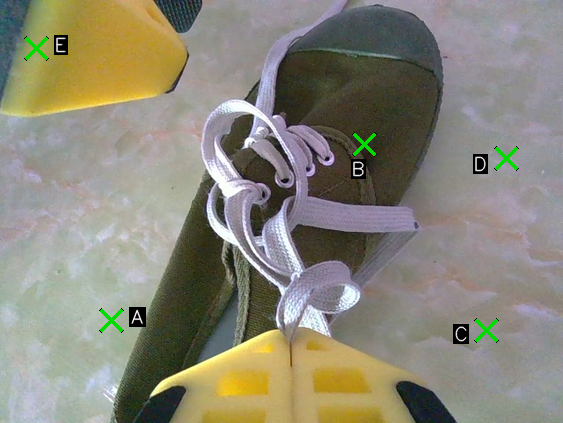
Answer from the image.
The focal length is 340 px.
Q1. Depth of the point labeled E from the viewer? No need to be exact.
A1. 6cm.

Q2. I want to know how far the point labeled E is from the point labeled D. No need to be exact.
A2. 20cm.

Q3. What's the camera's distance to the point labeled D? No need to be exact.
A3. 18cm.

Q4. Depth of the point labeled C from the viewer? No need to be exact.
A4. 16cm.

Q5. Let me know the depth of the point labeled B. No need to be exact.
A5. 15cm.

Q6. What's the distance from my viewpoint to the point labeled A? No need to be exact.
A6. 20cm.

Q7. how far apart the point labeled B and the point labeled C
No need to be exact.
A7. 10cm.

